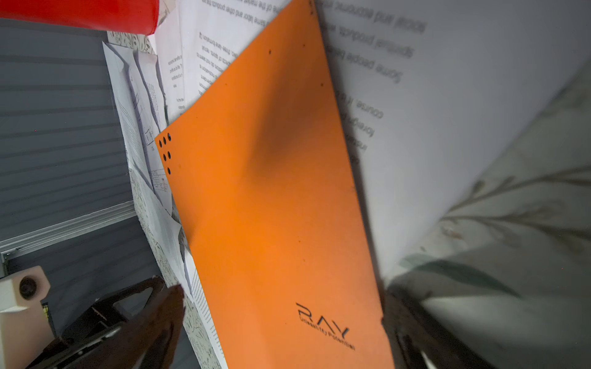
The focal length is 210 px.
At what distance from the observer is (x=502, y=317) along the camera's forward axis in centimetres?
6.7

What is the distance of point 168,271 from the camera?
61.7cm

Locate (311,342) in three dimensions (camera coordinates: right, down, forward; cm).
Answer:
(1.8, 9.9, 13.6)

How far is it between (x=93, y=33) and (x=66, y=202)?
538 millimetres

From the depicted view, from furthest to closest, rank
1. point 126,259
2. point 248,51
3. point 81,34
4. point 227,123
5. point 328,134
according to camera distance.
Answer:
point 126,259, point 81,34, point 227,123, point 248,51, point 328,134

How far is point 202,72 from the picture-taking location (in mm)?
161

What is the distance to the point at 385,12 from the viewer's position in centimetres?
6.7

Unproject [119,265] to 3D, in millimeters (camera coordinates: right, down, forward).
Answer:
(-608, 295, 762)

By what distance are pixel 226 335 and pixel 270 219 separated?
0.21 m

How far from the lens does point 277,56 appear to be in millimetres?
99

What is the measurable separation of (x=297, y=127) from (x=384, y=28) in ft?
0.15

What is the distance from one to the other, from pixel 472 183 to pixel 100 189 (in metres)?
0.93

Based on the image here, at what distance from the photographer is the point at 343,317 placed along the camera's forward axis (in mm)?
110

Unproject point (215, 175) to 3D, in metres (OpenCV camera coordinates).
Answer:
(-0.056, -0.003, 0.167)

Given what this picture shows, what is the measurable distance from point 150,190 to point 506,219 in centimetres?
54.1

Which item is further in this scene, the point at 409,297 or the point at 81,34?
the point at 81,34

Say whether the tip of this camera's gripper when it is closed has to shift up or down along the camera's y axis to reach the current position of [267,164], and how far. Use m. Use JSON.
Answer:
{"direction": "up", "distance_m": 0.059}

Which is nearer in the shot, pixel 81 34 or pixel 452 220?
pixel 452 220

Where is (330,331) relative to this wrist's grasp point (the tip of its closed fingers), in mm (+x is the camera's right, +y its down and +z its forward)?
(27, 31, 25)

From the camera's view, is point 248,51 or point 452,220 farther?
point 248,51

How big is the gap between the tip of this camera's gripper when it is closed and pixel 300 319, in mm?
57

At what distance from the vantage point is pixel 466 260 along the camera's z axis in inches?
2.77

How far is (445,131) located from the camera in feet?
0.21

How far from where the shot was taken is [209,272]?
24.3cm

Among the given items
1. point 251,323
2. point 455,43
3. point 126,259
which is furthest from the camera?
point 126,259

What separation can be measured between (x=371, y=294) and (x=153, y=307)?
0.09 meters

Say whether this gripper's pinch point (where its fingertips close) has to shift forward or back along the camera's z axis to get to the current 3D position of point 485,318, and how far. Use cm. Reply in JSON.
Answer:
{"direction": "back", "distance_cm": 2.4}
